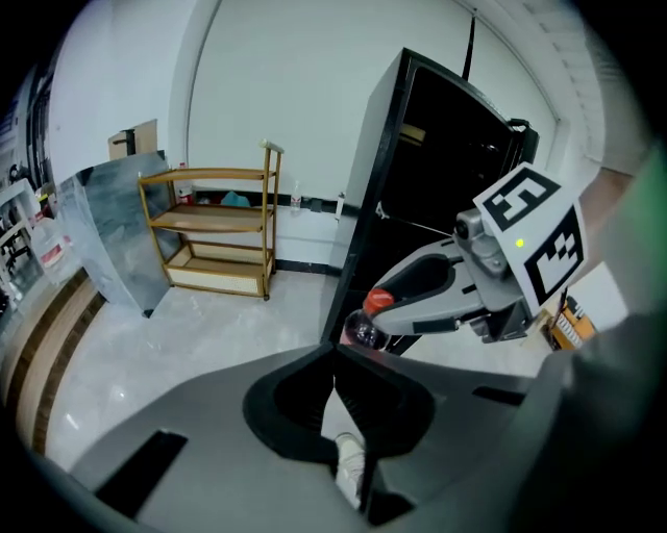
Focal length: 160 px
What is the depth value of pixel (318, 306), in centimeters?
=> 96.8 cm
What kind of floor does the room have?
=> A shiny, pale floor
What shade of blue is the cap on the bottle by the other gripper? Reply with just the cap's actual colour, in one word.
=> Orange
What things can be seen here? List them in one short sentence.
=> There is a shelf cart, a tall black cabinet, some bottles, a grey panel and a gripper with black-and-white markers.
